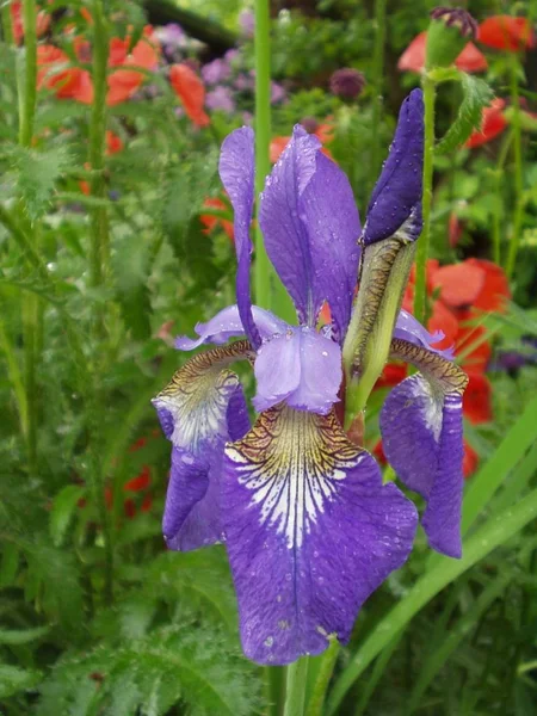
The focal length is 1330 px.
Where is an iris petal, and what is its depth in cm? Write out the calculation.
Position in the image: (306, 534)
Opposite edges: (301, 655), (310, 414)
Size in the image = √((310 - 301)² + (655 - 414)²) = 241 px
True size ≈ 4.3 cm
Distance = focal length × true size / size in the image = 1330 × 4.3 / 241 = 23.7 cm
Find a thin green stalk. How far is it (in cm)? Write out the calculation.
Position in the image: (426, 201)
Opposite edges: (419, 320), (431, 79)
Size in the image = √((431 - 419)² + (320 - 79)²) = 241 px
True size ≈ 6.1 cm
Distance = focal length × true size / size in the image = 1330 × 6.1 / 241 = 33.7 cm
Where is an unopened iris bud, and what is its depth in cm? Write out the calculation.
Position in the image: (386, 254)
Opposite edges: (355, 414), (419, 90)
Size in the image = √((419 - 355)² + (414 - 90)²) = 330 px
True size ≈ 6.5 cm
Distance = focal length × true size / size in the image = 1330 × 6.5 / 330 = 26.2 cm
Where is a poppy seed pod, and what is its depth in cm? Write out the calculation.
Position in the image: (448, 35)
Opposite edges: (429, 68), (462, 8)
Size in the image = √((462 - 429)² + (68 - 8)²) = 68 px
True size ≈ 1.8 cm
Distance = focal length × true size / size in the image = 1330 × 1.8 / 68 = 35.2 cm
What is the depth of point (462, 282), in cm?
42.7
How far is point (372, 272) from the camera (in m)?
0.264
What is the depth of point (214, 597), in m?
0.340
